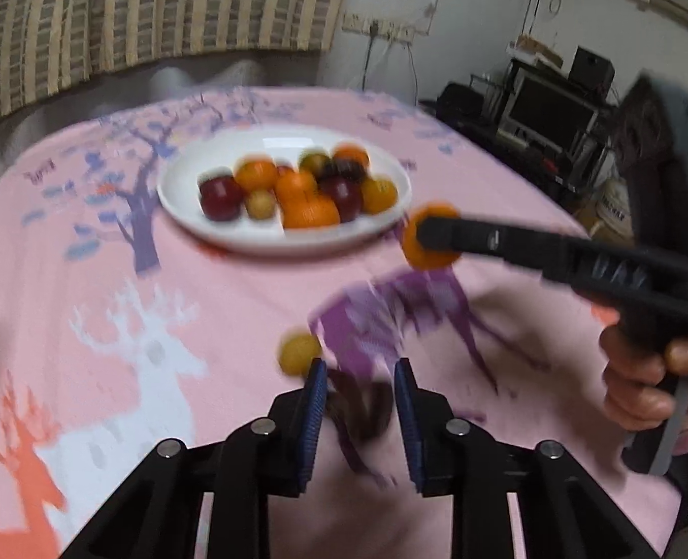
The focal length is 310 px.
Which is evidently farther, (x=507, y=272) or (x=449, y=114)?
(x=449, y=114)

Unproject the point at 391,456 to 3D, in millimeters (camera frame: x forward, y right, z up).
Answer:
(150, 25, -97)

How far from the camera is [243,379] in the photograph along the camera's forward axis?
0.557ft

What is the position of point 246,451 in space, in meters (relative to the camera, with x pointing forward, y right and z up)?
(0.066, -0.025, -0.042)

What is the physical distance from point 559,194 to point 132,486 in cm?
121.1

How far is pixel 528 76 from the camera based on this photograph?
1103 millimetres

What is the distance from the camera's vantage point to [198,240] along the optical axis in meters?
0.238

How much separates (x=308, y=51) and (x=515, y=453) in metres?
1.242

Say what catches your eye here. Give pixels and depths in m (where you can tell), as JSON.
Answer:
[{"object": "white plate", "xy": [181, 206]}, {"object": "small yellow fruit", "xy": [299, 354], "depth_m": 0.170}, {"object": "dark plum", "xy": [361, 409], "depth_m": 0.168}]

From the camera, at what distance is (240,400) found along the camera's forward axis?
0.160 metres

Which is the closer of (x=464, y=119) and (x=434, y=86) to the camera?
(x=464, y=119)

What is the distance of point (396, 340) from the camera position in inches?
8.18

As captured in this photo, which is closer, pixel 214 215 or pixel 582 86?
pixel 214 215

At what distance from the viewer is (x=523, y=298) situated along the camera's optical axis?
10.13 inches

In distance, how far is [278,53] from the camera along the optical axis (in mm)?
876

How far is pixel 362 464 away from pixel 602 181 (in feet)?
5.103

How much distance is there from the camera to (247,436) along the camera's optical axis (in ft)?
0.237

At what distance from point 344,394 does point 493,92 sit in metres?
1.621
